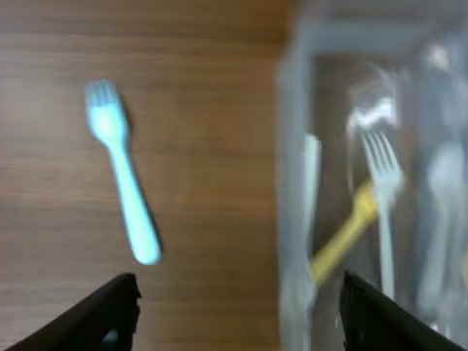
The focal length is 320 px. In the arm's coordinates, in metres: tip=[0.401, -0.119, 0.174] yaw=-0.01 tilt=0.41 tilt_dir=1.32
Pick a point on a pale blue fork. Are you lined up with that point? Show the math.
Pale blue fork: pixel (124, 175)
Where the gripper would land: (218, 201)
Offset right in the picture ≈ -0.079 m
Offset up in the picture ≈ 0.021 m
Picture right, in the arm's axes = (cos(yaw), sin(yaw)) = (cos(-0.01), sin(-0.01)) = (1.000, -0.010)
Picture up, in the arm's axes = (-sin(yaw), cos(yaw)) = (0.010, 1.000)
Move = offset right × picture right + offset up × picture up = -0.079 × (1.000, -0.010) + 0.021 × (0.010, 1.000) = (-0.079, 0.022) m
New position = tip + move = (0.401, -0.119) + (-0.079, 0.022) = (0.322, -0.097) m
Distance to move = √((-0.079)² + 0.022²) = 0.082 m
Lined up (within 0.02 m)? 0.082 ≥ 0.02, so no
